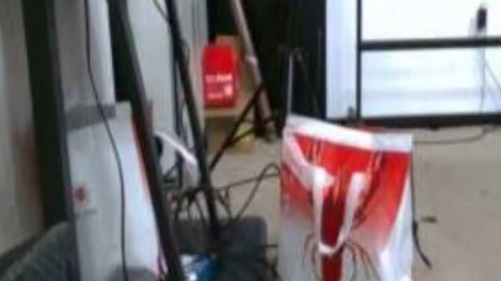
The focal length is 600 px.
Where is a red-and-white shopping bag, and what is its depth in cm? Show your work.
Location: (347, 248)
Edge pixels: (280, 217), (411, 221)
Apparent span = √((411 - 280)² + (221 - 217)²) = 131 px
Physical span ≈ 28.5 cm
Distance from the camera = focal length · physical span / apparent span = 600 · 28.5 / 131 = 130.5 cm
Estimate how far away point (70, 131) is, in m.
1.054
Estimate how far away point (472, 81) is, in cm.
288.5
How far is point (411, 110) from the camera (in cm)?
292.9
